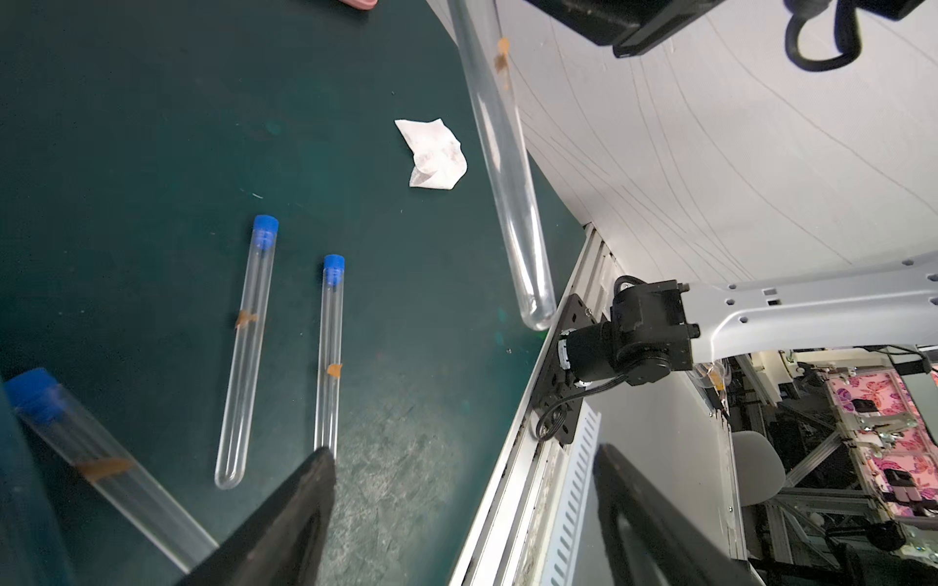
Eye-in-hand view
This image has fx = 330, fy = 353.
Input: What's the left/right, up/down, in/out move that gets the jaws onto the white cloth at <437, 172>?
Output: left by 1.2 inches / up by 1.0 inches / forward by 13.0 inches
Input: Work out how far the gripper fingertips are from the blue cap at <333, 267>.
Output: 7.8 inches
